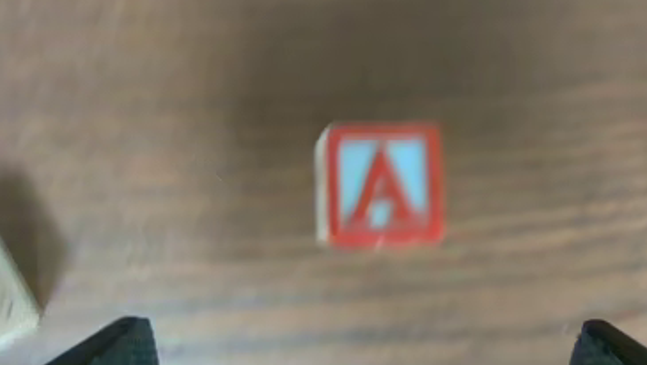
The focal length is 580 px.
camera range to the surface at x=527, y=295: 0.179 m
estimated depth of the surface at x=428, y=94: 0.177 m
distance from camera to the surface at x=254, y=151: 0.173 m
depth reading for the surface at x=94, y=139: 0.169 m
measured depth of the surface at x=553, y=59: 0.181 m
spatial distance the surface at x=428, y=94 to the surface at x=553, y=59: 0.044 m
